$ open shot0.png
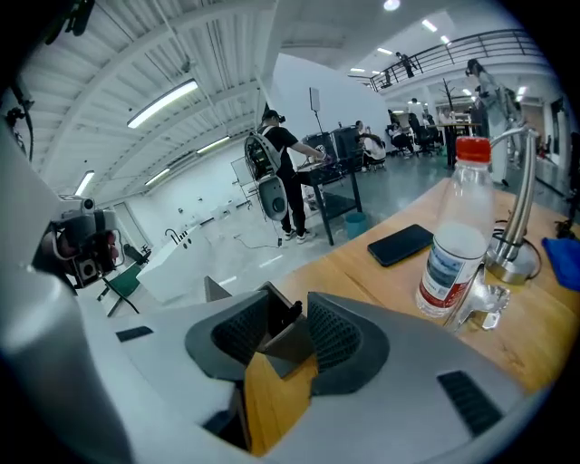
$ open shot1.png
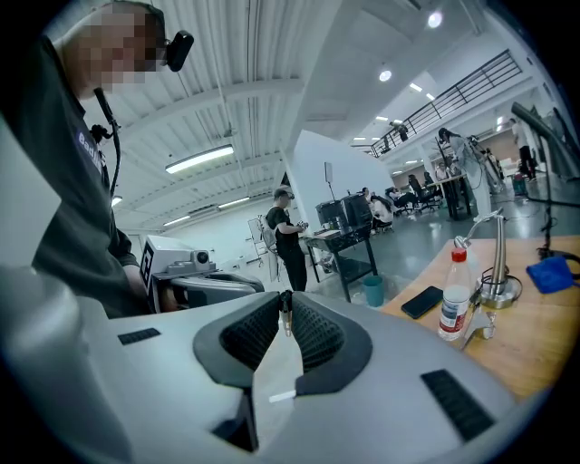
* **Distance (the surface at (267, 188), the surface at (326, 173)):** 2.3 m
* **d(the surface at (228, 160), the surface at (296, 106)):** 1.8 m
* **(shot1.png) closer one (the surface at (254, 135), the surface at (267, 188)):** the surface at (254, 135)
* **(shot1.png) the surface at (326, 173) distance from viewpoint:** 2.6 m
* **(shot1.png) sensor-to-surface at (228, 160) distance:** 2.7 m
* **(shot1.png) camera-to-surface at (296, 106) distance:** 1.6 m
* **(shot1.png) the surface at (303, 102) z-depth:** 1.5 m
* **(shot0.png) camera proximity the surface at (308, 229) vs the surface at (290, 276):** the surface at (290, 276)
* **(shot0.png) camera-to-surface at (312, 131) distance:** 2.4 m
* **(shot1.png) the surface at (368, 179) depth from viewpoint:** 3.5 m
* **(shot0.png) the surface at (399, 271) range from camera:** 0.2 m
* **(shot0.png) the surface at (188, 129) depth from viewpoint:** 2.6 m
